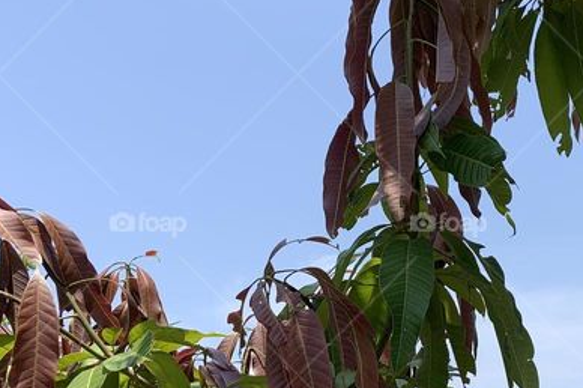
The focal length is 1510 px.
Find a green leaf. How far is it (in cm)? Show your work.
Pixel: (404, 289)
Opposite edges: (403, 367), (406, 233)
Apparent size = √((406 − 403)² + (367 − 233)²) = 134 px
True size ≈ 14.2 cm
Depth = focal length × true size / apparent size = 1510 × 14.2 / 134 = 160.0 cm
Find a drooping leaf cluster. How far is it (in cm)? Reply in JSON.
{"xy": [113, 370], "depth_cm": 173.6}
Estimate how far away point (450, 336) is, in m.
1.903
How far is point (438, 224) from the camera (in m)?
1.692
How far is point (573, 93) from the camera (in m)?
2.209
